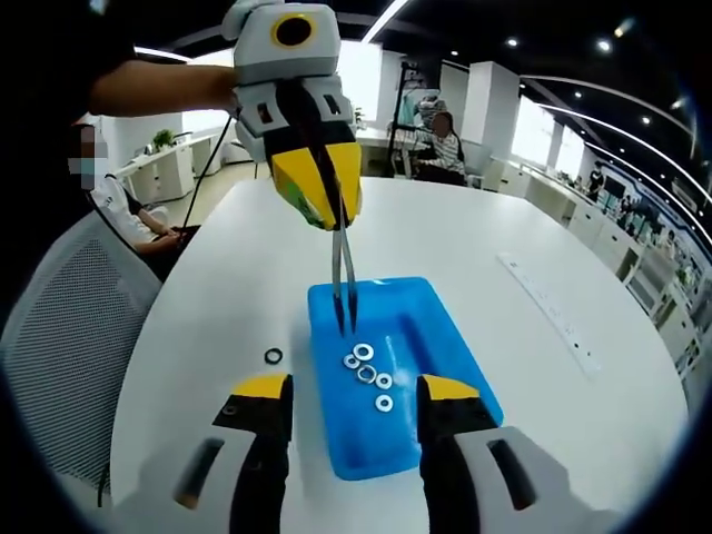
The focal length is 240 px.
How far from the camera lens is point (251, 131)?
4.35 inches

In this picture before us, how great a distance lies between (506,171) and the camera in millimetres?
2588

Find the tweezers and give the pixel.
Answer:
[338, 269]

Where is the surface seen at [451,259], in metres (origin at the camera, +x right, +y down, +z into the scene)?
(0.157, -0.022, 0.372)

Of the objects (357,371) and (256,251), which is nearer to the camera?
(357,371)

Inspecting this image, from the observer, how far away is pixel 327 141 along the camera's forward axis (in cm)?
11.9

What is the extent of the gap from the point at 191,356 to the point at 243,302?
0.093 metres

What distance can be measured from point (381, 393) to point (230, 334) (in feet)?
0.541

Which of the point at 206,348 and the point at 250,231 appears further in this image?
the point at 250,231

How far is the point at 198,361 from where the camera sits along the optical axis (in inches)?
7.38

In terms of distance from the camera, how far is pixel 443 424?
0.214 feet

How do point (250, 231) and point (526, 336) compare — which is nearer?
point (526, 336)

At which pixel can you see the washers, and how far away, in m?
(367, 373), 0.202 m

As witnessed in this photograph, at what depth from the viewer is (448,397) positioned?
8.1 cm

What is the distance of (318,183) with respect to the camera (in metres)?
0.111

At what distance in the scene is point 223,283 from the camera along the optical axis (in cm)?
28.1

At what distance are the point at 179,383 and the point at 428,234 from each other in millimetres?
454

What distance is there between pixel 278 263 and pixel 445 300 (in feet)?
0.775

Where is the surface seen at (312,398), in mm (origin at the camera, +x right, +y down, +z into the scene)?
(-39, 109, 180)
